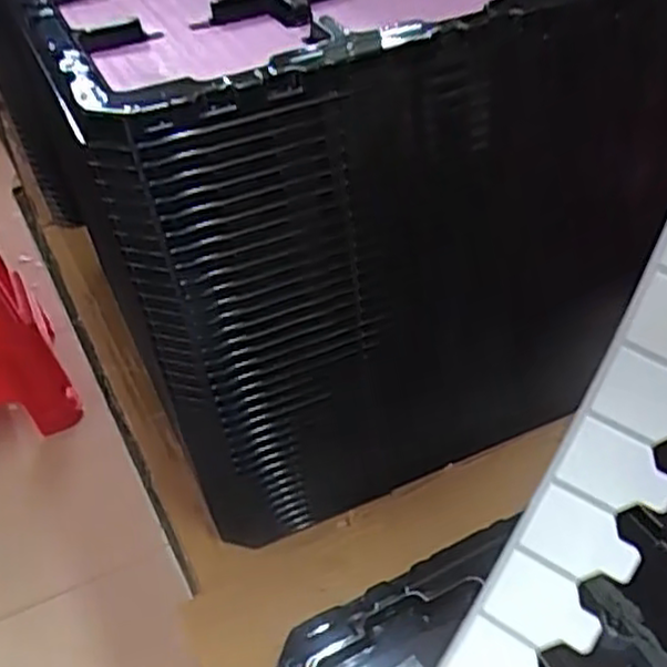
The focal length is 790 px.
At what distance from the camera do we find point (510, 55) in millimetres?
368

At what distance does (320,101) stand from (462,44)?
0.072 m

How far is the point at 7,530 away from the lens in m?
1.513

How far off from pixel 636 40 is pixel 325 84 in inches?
6.16

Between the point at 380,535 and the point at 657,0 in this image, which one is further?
the point at 380,535

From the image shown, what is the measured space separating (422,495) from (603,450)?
0.287 meters

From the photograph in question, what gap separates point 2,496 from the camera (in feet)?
5.037

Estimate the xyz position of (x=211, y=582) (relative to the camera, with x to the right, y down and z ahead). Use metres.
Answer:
(-0.072, 0.148, 0.463)

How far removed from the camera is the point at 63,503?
60.33 inches

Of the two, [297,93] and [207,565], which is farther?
[207,565]

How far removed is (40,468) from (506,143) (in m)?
1.368

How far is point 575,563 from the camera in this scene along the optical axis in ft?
0.642

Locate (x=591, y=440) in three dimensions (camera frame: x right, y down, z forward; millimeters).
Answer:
(66, 28, 198)

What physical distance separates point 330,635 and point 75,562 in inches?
48.32

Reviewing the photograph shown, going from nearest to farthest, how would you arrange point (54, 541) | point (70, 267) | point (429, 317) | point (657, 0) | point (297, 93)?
point (297, 93) < point (657, 0) < point (429, 317) < point (70, 267) < point (54, 541)

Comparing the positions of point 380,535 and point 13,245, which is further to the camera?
point 13,245

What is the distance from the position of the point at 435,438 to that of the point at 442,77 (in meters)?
0.301

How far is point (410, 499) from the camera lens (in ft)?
1.568

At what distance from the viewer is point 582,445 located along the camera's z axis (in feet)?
0.653

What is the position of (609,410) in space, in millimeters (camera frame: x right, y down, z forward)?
(70, 20, 196)

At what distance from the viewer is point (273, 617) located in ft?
1.422

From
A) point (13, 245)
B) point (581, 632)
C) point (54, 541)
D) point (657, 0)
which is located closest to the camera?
point (581, 632)

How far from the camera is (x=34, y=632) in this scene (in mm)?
1234
